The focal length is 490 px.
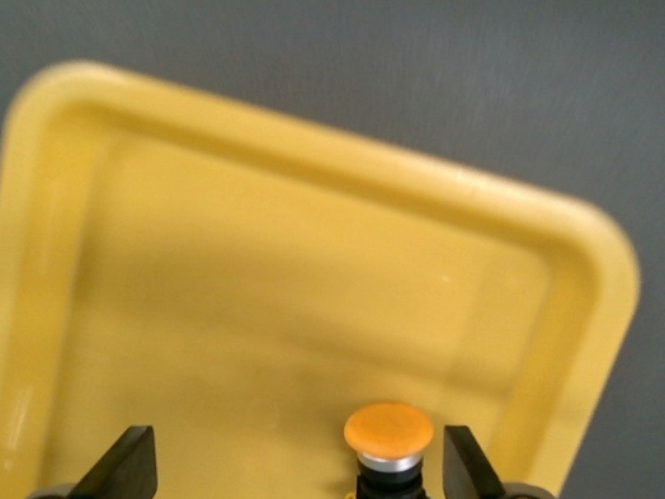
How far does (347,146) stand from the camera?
19.4 centimetres

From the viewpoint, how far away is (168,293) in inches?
9.25

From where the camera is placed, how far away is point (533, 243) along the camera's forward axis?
0.698 feet

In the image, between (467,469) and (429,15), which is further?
(429,15)

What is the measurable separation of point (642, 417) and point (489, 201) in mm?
131

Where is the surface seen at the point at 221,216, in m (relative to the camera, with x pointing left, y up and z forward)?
(0.052, 0.015, 0.229)

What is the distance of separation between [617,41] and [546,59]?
0.029 m

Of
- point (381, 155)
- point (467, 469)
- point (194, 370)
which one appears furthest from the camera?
point (194, 370)

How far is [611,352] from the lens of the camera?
0.642 ft

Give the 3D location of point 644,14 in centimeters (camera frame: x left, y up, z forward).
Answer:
(-12.9, 9.7, 20.8)

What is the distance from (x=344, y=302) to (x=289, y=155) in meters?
0.073

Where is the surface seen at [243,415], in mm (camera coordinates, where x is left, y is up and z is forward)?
(44, -83, 239)

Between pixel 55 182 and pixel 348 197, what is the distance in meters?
0.130

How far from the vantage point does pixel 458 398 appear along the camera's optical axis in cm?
23.0

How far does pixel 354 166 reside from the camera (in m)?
0.196

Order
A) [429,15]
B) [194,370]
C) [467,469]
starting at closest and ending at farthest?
[467,469] < [429,15] < [194,370]

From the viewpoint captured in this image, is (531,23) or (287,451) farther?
(287,451)

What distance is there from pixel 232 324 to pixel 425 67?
5.75 inches

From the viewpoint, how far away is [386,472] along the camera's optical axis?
204 millimetres

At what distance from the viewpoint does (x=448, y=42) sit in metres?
0.215

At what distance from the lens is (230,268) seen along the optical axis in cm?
23.1

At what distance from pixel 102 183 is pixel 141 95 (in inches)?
2.17

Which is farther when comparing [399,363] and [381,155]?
[399,363]
